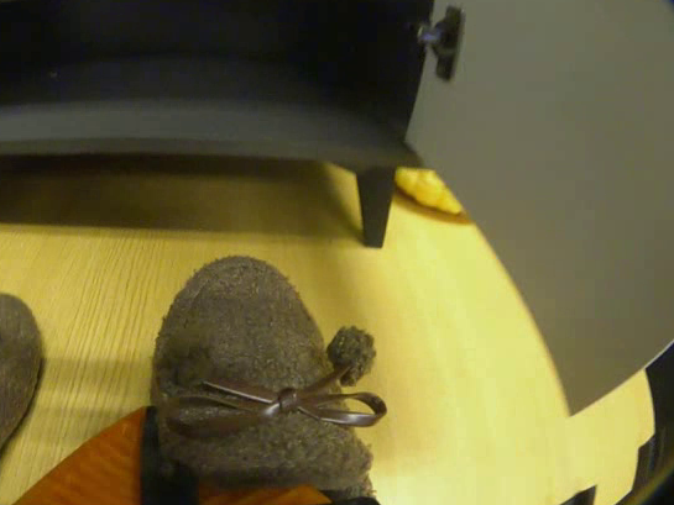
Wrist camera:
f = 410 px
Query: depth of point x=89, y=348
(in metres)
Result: Approximately 0.226 m
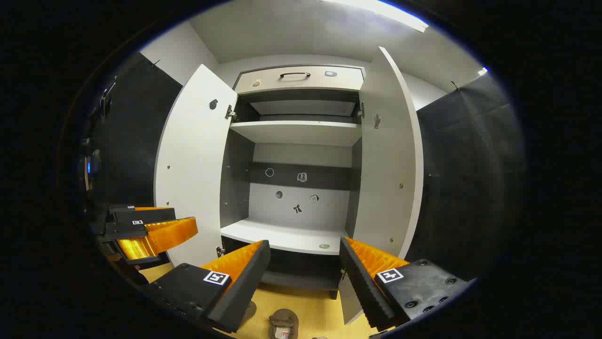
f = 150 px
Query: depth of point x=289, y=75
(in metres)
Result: Approximately 0.474 m
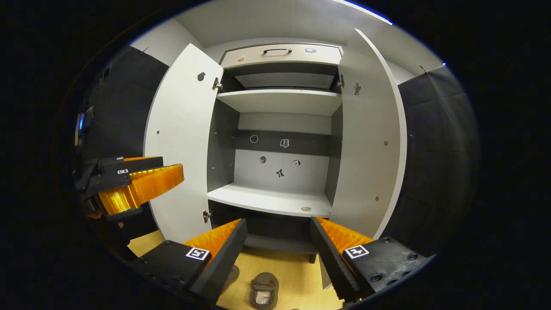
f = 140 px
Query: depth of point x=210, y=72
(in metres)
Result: Approximately 0.395 m
